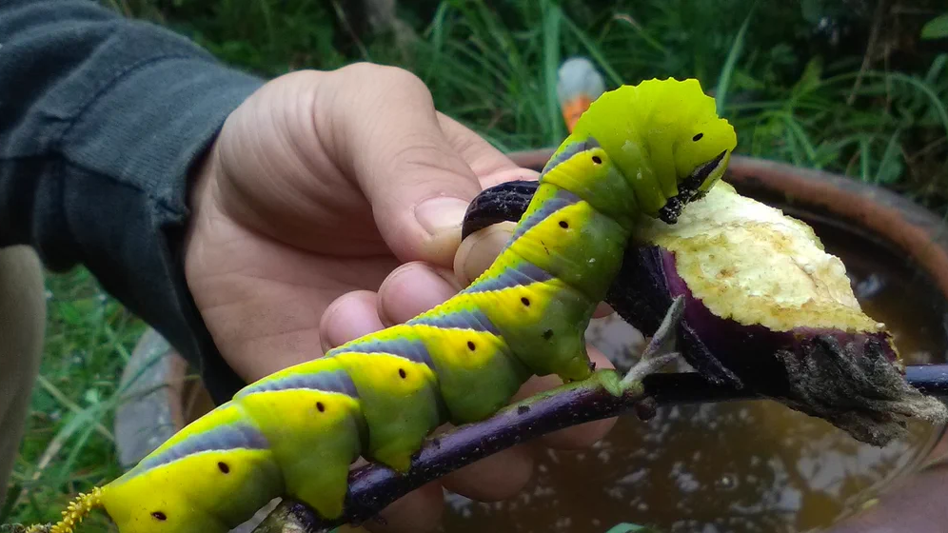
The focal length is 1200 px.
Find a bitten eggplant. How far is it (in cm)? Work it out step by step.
Pixel: (755, 311)
Edges: (490, 187), (946, 417)
Size in pixels = sqrt((946 - 490)^2 + (417 - 187)^2) = 511 px
True size: about 8.5 cm
Distance = focal length * true size / size in pixels = 1200 * 8.5 / 511 = 20.0 cm
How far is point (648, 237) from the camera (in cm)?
21.9
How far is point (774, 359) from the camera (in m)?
0.196
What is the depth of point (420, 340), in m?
0.211
